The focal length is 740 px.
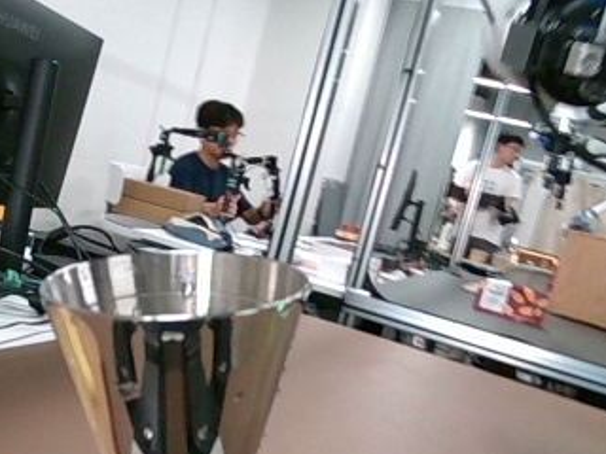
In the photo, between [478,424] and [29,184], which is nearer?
[478,424]

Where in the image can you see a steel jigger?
(175, 366)

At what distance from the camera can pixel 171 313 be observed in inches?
5.34

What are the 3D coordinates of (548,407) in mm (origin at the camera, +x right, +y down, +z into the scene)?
(392, 292, 1200)

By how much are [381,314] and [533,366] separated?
1.330 ft

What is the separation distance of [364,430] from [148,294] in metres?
0.706

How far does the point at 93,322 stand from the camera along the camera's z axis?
0.104 m

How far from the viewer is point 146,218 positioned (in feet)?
8.868

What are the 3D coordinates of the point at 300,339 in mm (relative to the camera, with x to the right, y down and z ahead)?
(-7, 188, 1214)

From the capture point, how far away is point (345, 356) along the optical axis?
1171 mm

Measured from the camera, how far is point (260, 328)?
11.1 cm

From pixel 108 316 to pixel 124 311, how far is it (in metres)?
0.032

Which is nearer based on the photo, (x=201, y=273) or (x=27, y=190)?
(x=201, y=273)

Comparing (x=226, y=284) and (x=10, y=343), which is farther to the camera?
(x=10, y=343)

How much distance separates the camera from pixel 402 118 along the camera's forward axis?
2.112 m

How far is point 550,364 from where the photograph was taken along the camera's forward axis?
1.892 m

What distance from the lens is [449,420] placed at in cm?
95.0
